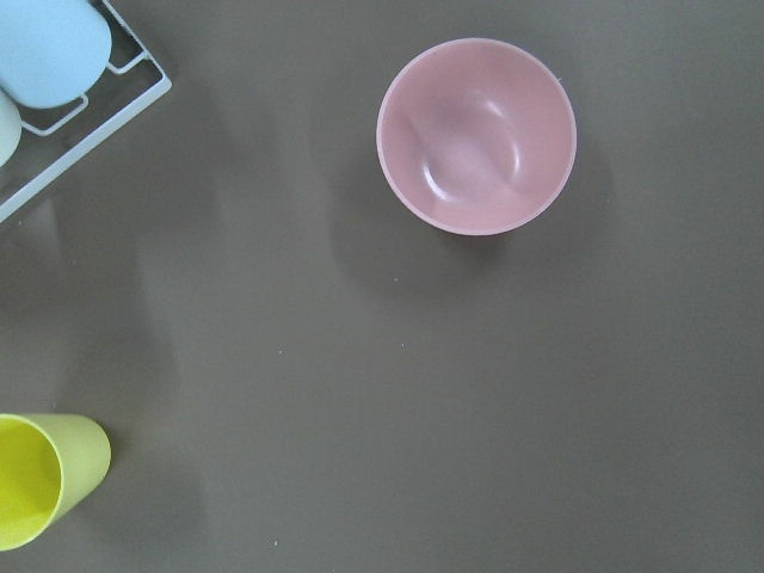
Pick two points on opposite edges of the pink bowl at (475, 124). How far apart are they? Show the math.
Actual span ≈ 13.9 cm
Opposite edges: (376, 136), (575, 136)
Span in the image = 575 − 376 = 199 px
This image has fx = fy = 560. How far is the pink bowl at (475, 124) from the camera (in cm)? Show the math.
Depth = focal length × actual span ÷ span in the image = 560 × 13.9 ÷ 199 = 39.1 cm
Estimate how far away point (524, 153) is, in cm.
41.7
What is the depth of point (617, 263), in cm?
43.1
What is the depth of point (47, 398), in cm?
41.8
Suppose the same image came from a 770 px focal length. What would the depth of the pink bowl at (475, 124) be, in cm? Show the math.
Depth = focal length × actual span ÷ span in the image = 770 × 13.9 ÷ 199 = 53.8 cm
